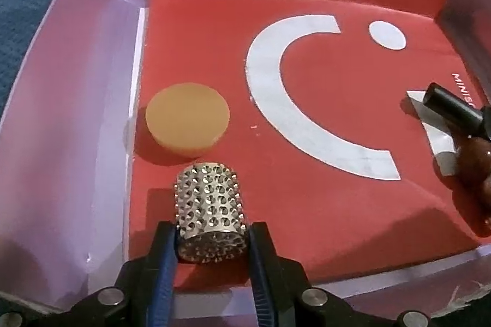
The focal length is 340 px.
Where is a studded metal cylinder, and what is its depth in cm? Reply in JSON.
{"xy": [211, 221], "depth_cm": 11.1}
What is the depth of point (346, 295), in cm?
12.3
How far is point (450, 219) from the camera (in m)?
0.15
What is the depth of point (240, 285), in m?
0.12
